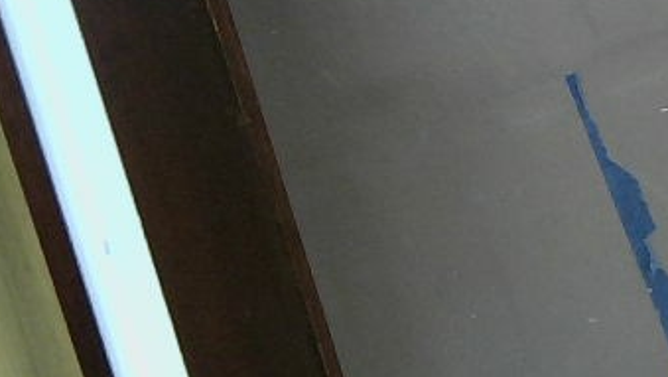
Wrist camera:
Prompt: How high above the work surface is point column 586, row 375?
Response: Roughly 0.0cm

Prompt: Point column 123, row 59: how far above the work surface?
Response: Roughly 6.5cm

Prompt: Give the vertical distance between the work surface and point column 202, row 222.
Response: Roughly 5.4cm

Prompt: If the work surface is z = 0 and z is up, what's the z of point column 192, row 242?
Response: Roughly 6.2cm

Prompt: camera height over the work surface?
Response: Roughly 30.6cm

